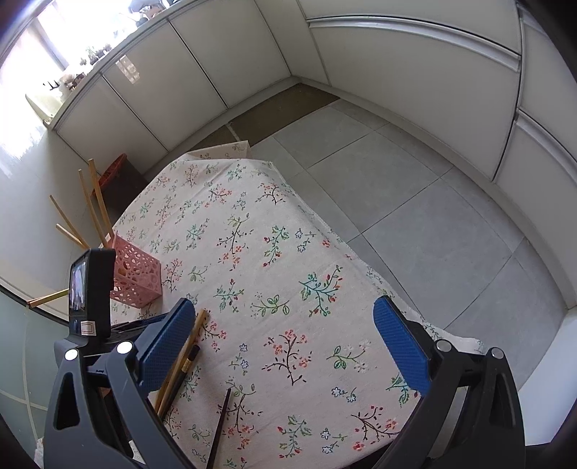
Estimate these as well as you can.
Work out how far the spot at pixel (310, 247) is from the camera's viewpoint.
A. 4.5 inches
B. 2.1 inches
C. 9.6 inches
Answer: C
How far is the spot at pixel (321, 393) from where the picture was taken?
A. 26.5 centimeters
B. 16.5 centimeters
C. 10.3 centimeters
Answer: B
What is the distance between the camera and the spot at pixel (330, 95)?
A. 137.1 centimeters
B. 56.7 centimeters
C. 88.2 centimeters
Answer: C
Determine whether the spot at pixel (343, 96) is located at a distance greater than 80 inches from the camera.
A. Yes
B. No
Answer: B
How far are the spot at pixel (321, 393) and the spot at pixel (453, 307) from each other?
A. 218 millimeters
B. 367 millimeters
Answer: B
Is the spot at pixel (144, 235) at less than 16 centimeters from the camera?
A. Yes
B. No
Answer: B
